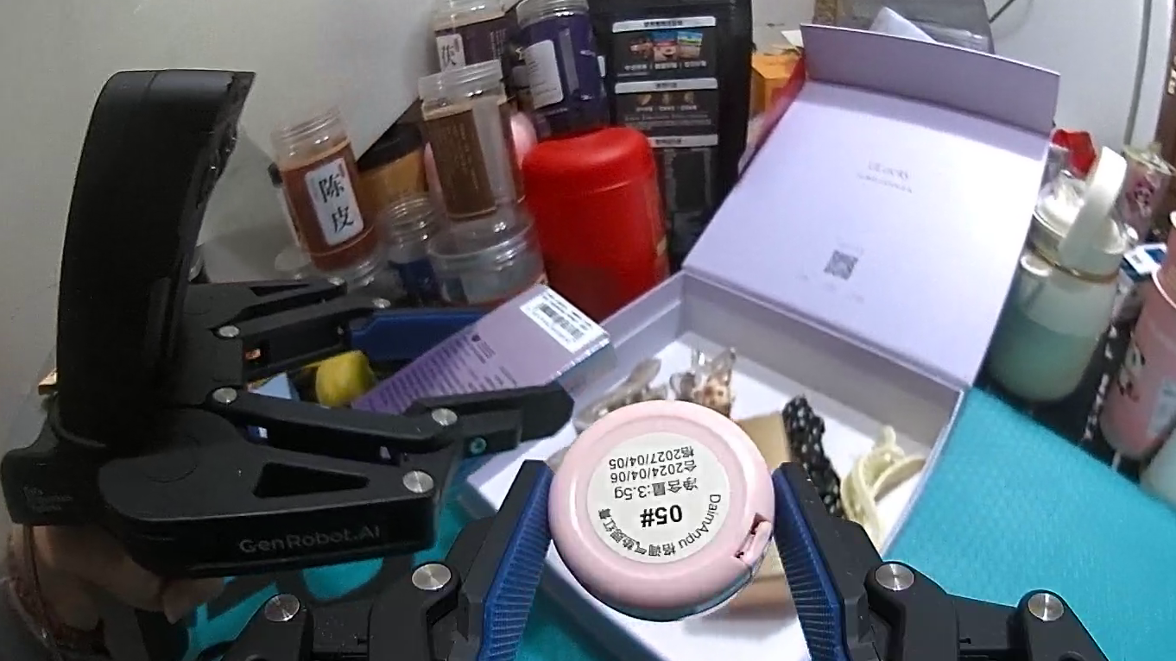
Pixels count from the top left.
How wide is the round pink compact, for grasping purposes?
Around 4.6cm, I'd say.
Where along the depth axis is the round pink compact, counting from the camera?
10.4cm, roughly.
